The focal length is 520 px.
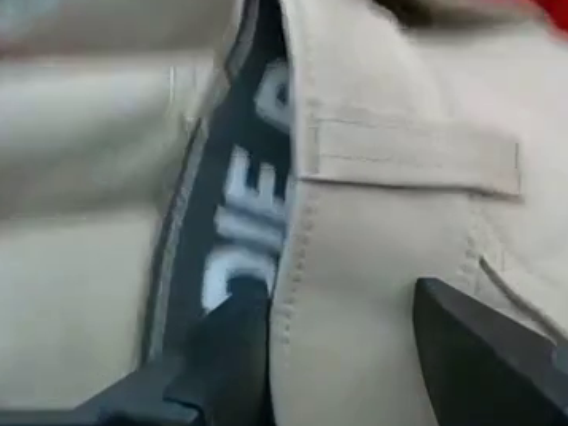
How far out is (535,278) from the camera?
4.28 inches

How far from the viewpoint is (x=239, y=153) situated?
0.12m

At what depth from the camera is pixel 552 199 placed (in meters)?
0.12

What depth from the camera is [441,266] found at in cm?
10.7

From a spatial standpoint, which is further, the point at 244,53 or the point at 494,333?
the point at 244,53

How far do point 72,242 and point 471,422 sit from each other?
0.10 m

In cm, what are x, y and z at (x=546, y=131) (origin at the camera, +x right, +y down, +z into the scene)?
(6.5, -2.0, 12.7)

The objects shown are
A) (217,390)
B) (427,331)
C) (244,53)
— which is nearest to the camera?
(217,390)

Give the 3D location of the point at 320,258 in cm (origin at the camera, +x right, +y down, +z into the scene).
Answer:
(0.7, 0.9, 10.1)

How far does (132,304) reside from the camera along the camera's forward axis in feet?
0.39

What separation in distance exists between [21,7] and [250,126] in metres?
0.09

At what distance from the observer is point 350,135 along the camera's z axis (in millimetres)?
109

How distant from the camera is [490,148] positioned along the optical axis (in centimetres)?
11.9

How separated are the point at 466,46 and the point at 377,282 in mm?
78

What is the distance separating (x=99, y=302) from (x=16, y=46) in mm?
92

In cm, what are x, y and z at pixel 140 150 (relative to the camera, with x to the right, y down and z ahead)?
(-3.8, -1.7, 13.7)

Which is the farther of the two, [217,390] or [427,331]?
[427,331]

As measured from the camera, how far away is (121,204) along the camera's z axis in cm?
13.7

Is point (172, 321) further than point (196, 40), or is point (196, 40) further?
point (196, 40)

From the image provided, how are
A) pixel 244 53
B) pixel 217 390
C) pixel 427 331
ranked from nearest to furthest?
pixel 217 390 → pixel 427 331 → pixel 244 53

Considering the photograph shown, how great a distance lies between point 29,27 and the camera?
0.16 m

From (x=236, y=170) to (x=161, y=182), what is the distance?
29mm

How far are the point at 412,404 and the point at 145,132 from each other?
9.3 centimetres
